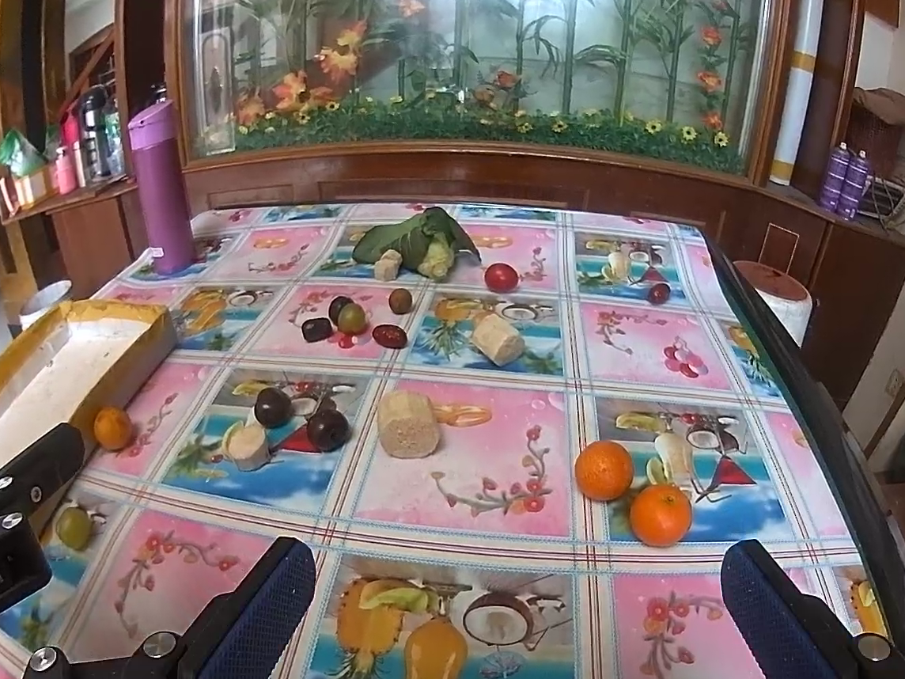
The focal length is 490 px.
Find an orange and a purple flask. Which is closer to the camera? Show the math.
Orange: at (603, 466), depth ≈ 26.8 cm
Purple flask: at (836, 169), depth ≈ 107.6 cm
Compare the depths: 26.8 < 107.6
Closer to the camera: orange
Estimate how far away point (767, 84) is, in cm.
103.7
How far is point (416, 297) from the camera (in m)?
0.462
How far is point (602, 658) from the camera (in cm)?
20.5
